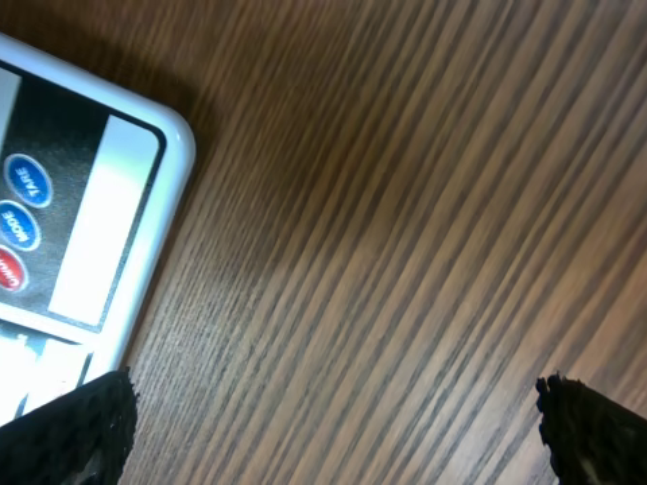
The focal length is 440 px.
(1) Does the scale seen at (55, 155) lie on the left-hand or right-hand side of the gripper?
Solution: Left
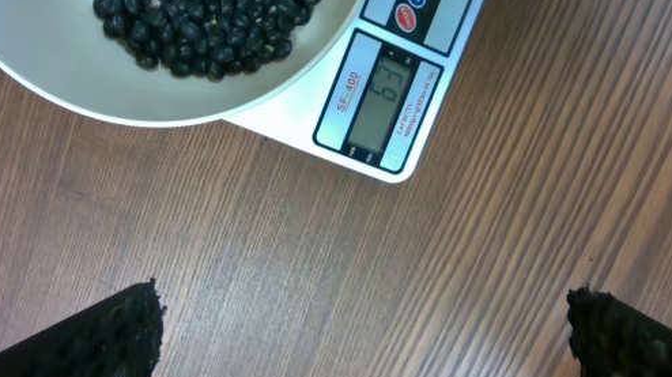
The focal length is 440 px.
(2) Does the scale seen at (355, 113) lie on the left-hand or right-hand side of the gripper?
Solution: Left
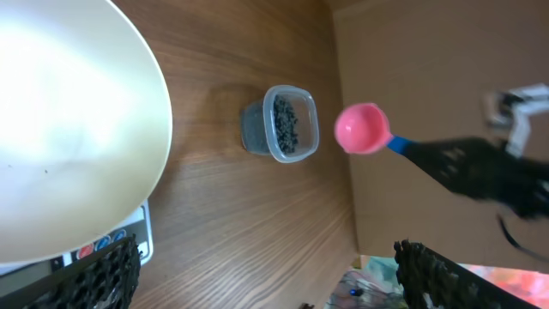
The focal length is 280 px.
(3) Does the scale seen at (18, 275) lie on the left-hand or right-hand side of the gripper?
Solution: Left
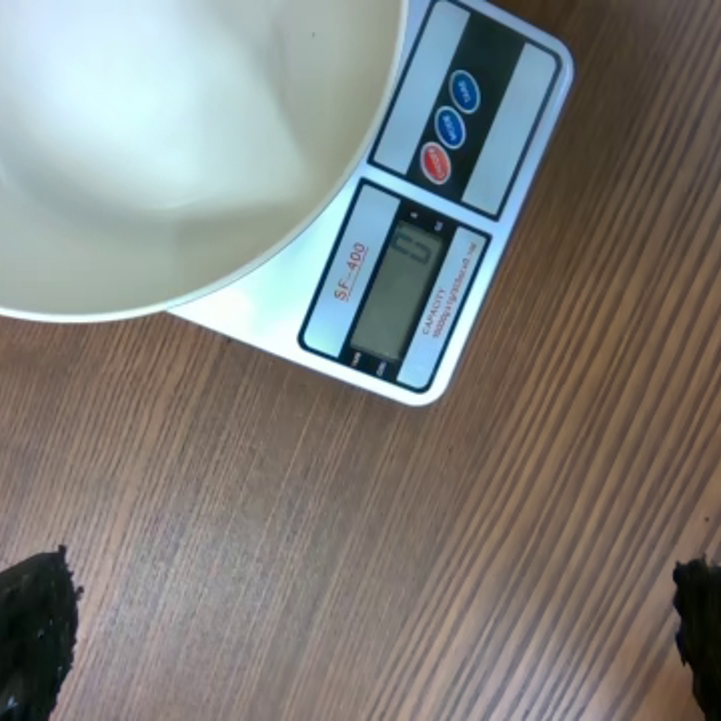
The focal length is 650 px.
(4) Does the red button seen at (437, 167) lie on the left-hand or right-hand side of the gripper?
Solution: Right
